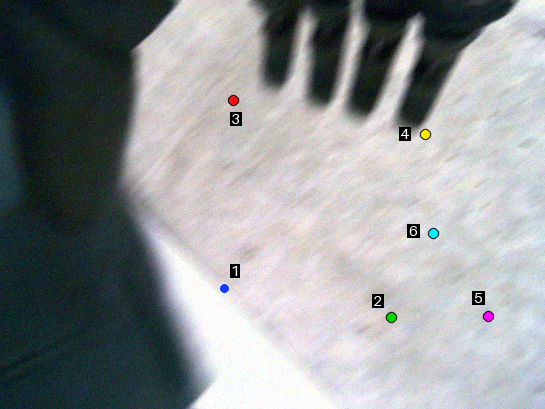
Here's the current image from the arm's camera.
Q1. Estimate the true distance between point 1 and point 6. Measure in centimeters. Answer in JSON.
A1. {"value_cm": 31.8}

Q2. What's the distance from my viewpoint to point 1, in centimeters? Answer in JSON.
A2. {"value_cm": 52.4}

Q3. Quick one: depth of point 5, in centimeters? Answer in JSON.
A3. {"value_cm": 45.1}

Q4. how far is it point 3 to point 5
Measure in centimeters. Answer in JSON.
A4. {"value_cm": 47.8}

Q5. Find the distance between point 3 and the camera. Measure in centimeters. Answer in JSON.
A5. {"value_cm": 52.6}

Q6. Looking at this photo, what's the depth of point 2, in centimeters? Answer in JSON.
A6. {"value_cm": 47.5}

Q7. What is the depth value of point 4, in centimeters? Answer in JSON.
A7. {"value_cm": 46.9}

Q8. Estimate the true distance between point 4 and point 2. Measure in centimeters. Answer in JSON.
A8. {"value_cm": 26.5}

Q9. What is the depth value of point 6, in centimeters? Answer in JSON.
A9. {"value_cm": 46.6}

